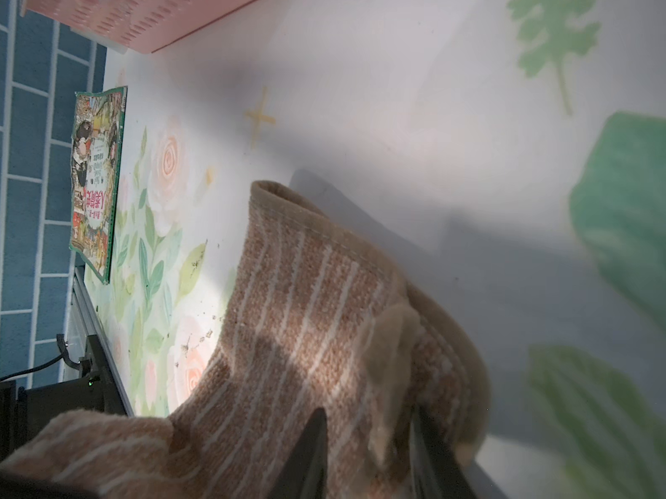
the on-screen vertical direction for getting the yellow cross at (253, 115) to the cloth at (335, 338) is down
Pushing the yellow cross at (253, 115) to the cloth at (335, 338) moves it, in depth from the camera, closer
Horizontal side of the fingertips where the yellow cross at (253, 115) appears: left
